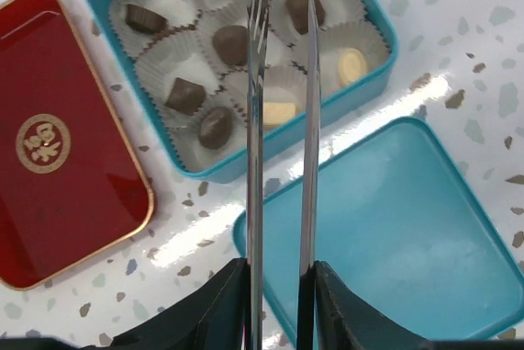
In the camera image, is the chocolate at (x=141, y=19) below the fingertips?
No

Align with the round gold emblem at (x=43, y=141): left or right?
left

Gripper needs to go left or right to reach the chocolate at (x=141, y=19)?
left

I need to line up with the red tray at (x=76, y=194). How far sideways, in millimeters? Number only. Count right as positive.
-197

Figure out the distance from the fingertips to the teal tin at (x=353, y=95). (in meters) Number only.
0.162

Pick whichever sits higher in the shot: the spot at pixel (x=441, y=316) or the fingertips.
The fingertips

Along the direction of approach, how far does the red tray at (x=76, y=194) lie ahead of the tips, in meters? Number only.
0.150

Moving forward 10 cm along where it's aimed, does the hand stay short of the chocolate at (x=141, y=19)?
Yes

